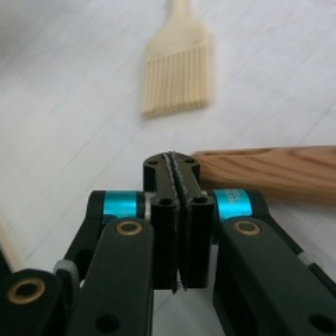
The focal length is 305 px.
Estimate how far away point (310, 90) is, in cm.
11.0
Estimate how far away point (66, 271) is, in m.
0.07
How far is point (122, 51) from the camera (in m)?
0.17
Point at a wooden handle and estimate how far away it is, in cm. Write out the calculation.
Location: (324, 174)
Edge pixels: (313, 146), (313, 203)
Span in the image = 203 - 146 = 57 px
Physical span ≈ 1.8 cm
Depth = focal length * physical span / span in the image = 305 * 1.8 / 57 = 9.6 cm
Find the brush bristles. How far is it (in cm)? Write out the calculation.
Location: (178, 83)
Edge pixels: (144, 88), (207, 75)
Span in the image = sqrt((207 - 144)^2 + (88 - 75)^2) = 64 px
Physical span ≈ 2.8 cm
Depth = focal length * physical span / span in the image = 305 * 2.8 / 64 = 13.3 cm
